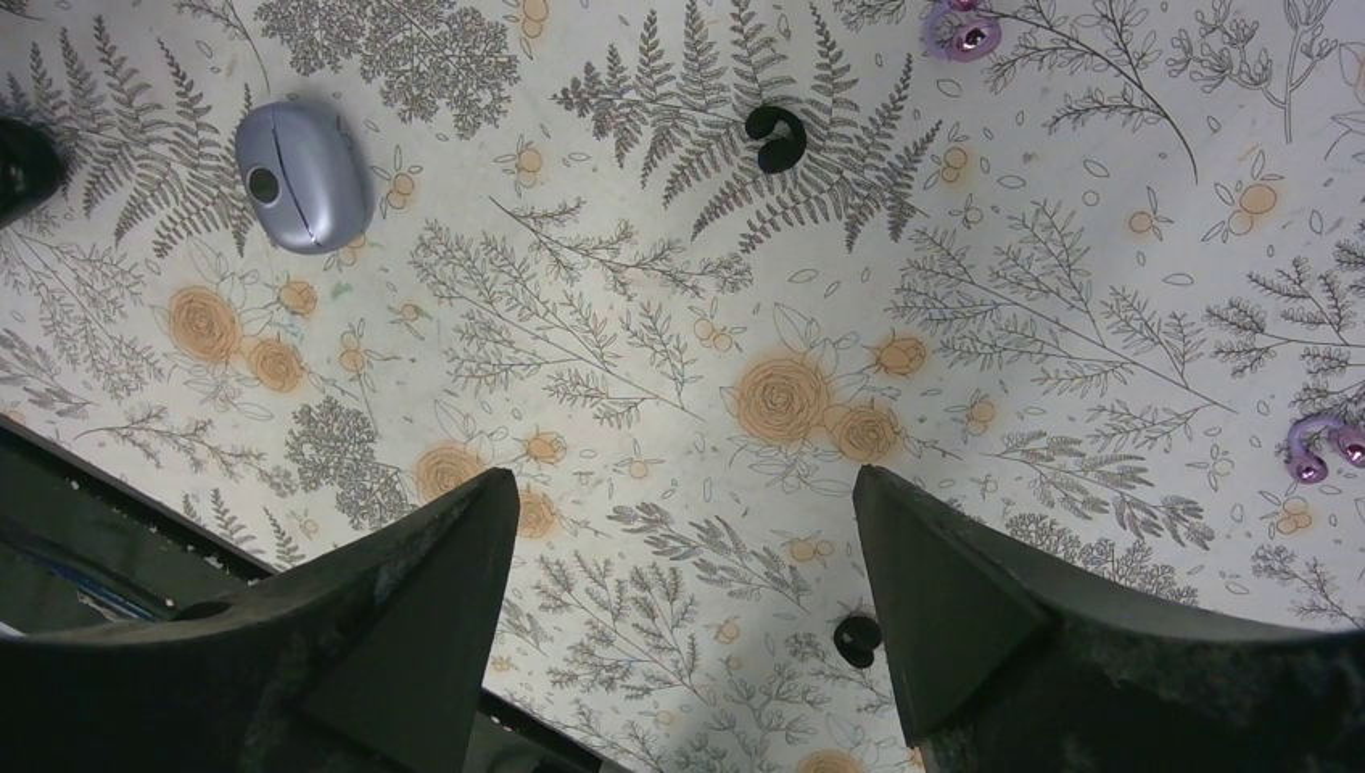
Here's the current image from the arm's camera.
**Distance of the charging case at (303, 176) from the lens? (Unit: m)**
Around 0.289 meters.

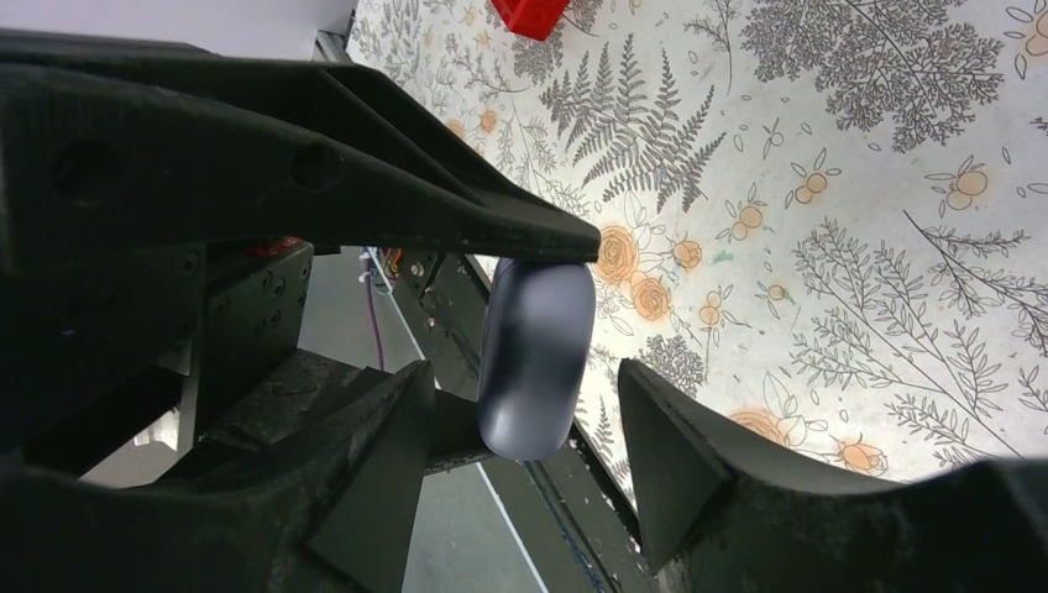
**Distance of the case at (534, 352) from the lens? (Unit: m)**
Around 0.132 meters.

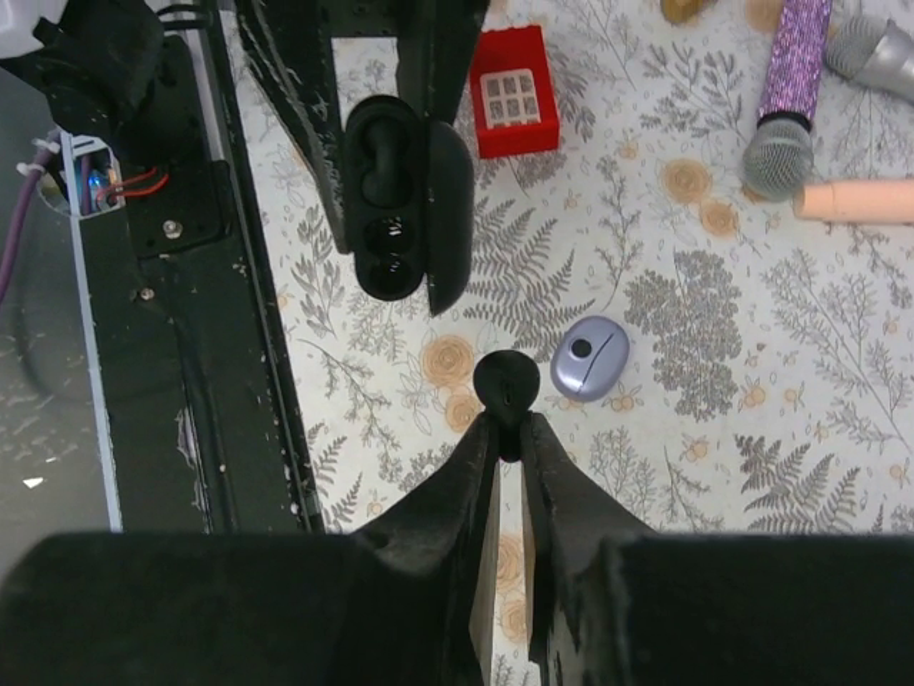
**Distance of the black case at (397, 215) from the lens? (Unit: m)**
Around 0.196 meters.

